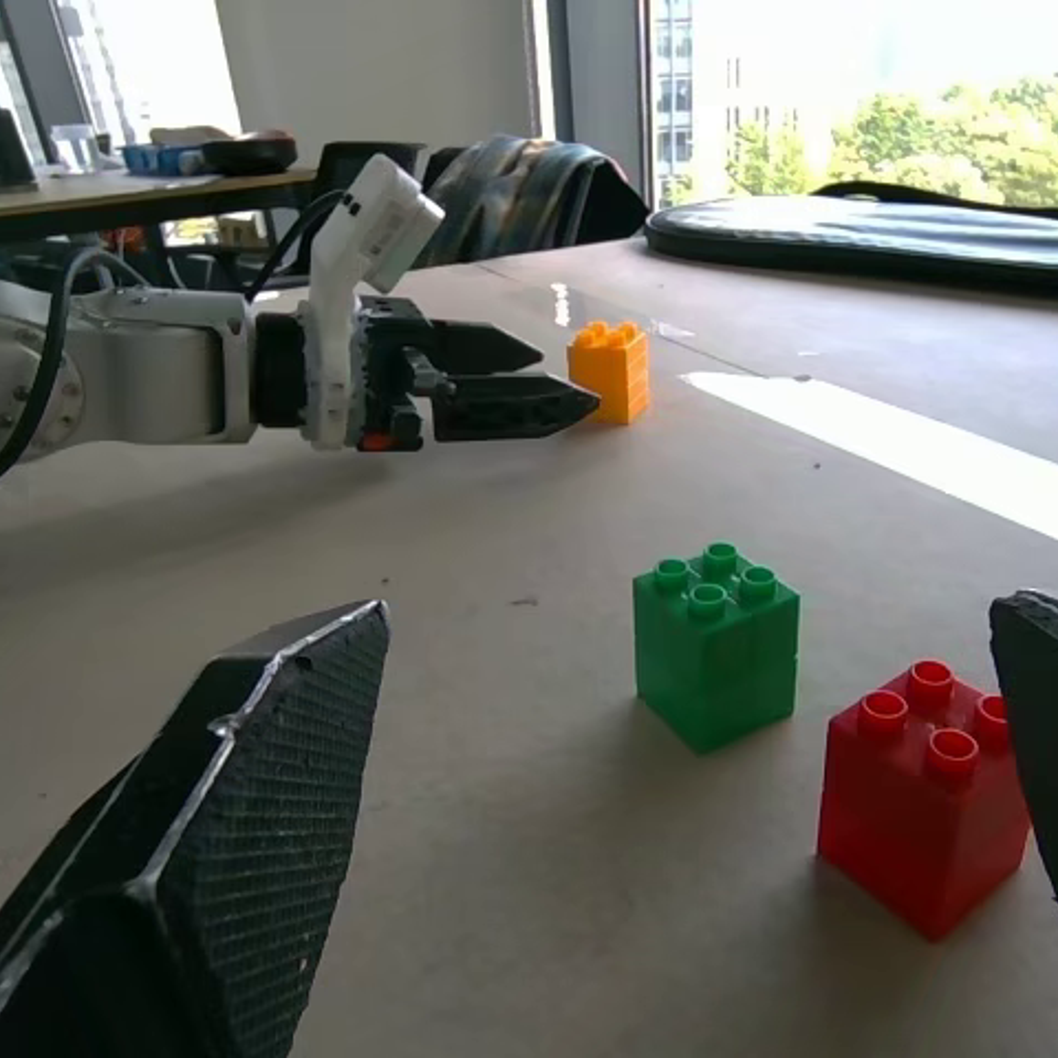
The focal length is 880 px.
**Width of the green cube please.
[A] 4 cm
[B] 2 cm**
A

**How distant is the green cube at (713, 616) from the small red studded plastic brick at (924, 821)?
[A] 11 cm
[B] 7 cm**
B

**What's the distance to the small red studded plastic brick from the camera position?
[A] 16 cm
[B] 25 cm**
A

